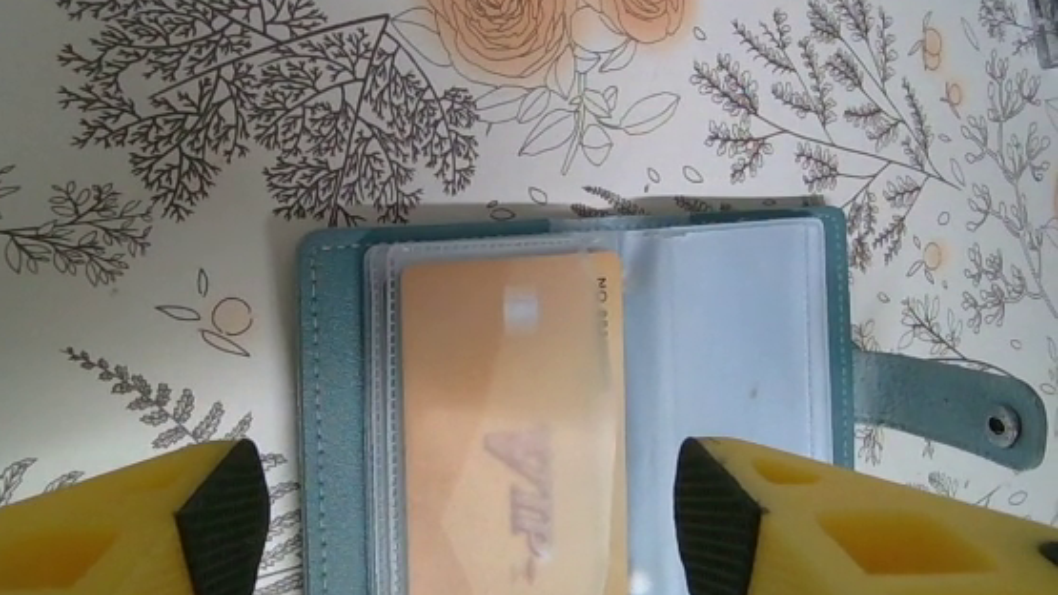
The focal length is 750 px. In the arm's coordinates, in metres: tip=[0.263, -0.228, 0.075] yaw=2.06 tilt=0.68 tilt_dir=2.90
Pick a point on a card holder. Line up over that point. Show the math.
Card holder: pixel (338, 430)
Where the gripper would land: (333, 394)
Error right in the image ≈ 0.001 m
Error up in the image ≈ -0.007 m
Image right, in the arm's axes = (cos(yaw), sin(yaw)) = (cos(2.06), sin(2.06)) = (-0.470, 0.883)
Image up, in the arm's axes = (-sin(yaw), cos(yaw)) = (-0.883, -0.470)
Move = error right × image right + error up × image up = 0.001 × (-0.470, 0.883) + (-0.007) × (-0.883, -0.470) = (0.006, 0.004) m
Target = tip + move = (0.263, -0.228) + (0.006, 0.004) = (0.269, -0.224) m
Distance to move = √(0.006² + 0.004²) = 0.007 m
Lined up before moving (within 0.02 m)? 0.007 < 0.02, so yes
